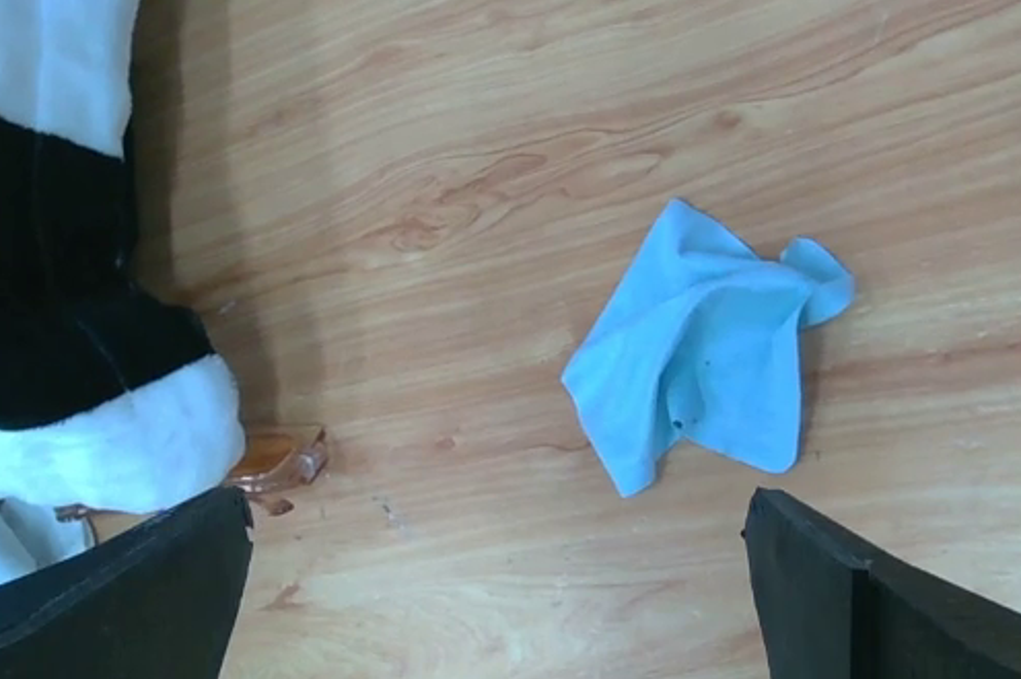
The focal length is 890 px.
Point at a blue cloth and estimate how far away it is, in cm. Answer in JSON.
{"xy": [705, 348], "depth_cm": 34.5}
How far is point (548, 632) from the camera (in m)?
0.372
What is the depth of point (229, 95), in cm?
46.1
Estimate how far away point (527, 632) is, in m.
0.376
